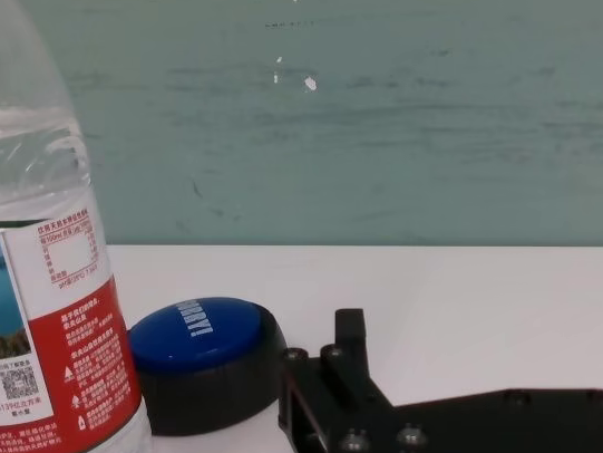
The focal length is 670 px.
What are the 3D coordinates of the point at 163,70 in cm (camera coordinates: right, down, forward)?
(-10.4, -11.8, 51.8)

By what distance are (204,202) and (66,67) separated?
0.492ft

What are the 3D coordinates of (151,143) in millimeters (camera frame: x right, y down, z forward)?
(-119, -66, 542)

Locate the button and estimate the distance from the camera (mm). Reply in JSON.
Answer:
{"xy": [203, 341], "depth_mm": 312}

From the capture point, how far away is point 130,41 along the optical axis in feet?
1.699

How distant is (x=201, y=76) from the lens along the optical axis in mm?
510

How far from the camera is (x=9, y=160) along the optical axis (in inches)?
8.41

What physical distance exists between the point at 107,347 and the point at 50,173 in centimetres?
6.5

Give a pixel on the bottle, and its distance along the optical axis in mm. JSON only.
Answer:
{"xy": [28, 251], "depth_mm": 218}

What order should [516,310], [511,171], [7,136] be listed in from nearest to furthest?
[7,136] < [516,310] < [511,171]

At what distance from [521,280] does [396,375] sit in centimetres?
13.2

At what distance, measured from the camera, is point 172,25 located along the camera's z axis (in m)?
0.503

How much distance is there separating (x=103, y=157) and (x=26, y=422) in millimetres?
360

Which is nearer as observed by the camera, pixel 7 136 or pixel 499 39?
pixel 7 136

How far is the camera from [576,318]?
1.216 ft

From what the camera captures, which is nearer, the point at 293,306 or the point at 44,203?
the point at 44,203

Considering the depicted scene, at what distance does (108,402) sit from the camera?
0.246 metres

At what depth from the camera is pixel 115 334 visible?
0.250 metres

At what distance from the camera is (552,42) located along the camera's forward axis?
0.428 m
